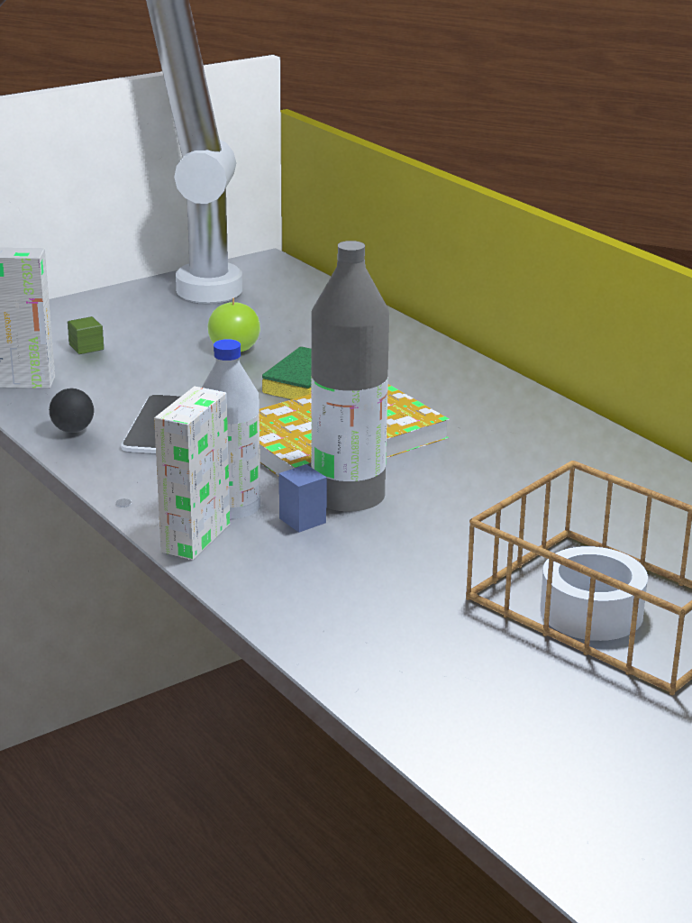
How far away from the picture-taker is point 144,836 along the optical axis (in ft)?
8.327

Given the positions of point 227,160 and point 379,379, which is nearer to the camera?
point 379,379

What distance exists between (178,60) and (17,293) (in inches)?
17.60

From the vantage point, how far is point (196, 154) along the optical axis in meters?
2.335

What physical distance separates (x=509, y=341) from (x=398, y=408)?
0.879ft

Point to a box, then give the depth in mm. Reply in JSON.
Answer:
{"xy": [192, 471], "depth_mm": 1715}

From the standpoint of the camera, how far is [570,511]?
1.798m

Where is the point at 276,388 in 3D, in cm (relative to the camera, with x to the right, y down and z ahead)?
(-9.3, -9.8, 213.5)

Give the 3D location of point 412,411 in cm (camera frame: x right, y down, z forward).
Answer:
(8.5, -6.4, 204.1)

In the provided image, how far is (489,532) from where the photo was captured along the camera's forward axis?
1.635 metres

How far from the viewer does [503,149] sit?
16.731 ft

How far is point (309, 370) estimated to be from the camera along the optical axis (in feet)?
7.062

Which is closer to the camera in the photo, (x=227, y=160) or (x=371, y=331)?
(x=371, y=331)

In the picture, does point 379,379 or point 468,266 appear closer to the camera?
point 379,379

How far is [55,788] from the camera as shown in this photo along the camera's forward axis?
2641 millimetres

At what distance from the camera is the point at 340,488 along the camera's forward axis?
184.9 cm

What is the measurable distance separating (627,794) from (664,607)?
7.62 inches

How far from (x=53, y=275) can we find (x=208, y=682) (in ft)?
2.820
